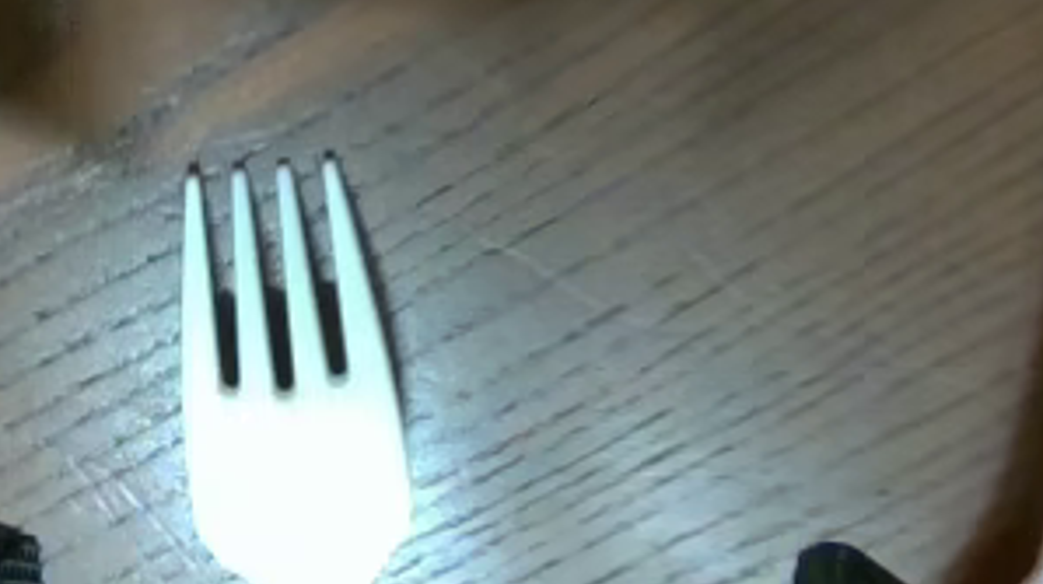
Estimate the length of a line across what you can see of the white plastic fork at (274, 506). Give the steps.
Real span ~ 2.7 cm
Edge pixels: (193, 513), (406, 495)
Apparent span = sqrt((406 - 193)**2 + (513 - 495)**2) = 214 px
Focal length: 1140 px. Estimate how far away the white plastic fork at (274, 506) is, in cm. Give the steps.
Depth = focal length * real span / apparent span = 1140 * 2.7 / 214 = 14.4 cm
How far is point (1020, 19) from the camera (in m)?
0.130
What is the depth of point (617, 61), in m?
0.129
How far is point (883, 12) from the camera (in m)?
0.129
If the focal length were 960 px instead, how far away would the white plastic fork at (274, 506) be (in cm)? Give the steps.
Depth = focal length * real span / apparent span = 960 * 2.7 / 214 = 12.1 cm
